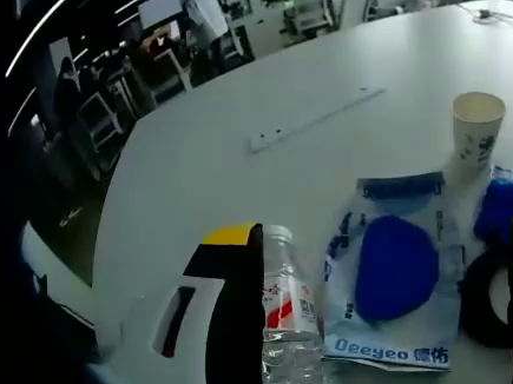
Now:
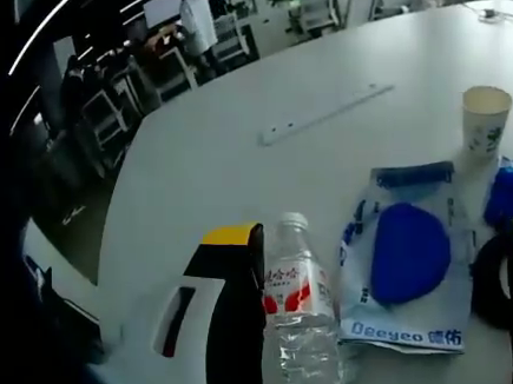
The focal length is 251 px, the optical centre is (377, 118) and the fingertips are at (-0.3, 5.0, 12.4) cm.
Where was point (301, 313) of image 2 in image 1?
[281, 330]
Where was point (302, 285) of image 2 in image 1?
[283, 302]
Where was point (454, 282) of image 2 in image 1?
[441, 299]
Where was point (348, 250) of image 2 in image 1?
[333, 264]
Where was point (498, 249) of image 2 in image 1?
[487, 265]
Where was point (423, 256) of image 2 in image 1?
[411, 271]
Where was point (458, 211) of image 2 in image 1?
[447, 224]
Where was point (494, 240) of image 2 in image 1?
[483, 257]
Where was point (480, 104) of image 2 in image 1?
[471, 112]
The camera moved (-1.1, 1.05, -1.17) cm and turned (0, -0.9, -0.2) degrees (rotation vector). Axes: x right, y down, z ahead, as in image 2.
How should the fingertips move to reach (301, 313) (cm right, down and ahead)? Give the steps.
Match in image 1: (281, 330)
Lens distortion: too large to triangulate
Estimated depth ≈ 13.6 cm
Right of the camera ≈ -5.6 cm
Down from the camera ≈ 14.2 cm
Offset = (right, down, depth) − fingertips = (-5.6, 14.2, 13.6) − (-0.3, 5.0, 12.4) = (-5.3, 9.2, 1.2) cm
Between the fingers? no
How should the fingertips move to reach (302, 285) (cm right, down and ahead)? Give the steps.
Match in image 1: (283, 302)
Lens distortion: too large to triangulate
Estimated depth ≈ 15.6 cm
Right of the camera ≈ -5.8 cm
Down from the camera ≈ 12.9 cm
Offset = (right, down, depth) − fingertips = (-5.8, 12.9, 15.6) − (-0.3, 5.0, 12.4) = (-5.5, 7.9, 3.2) cm
Between the fingers? no
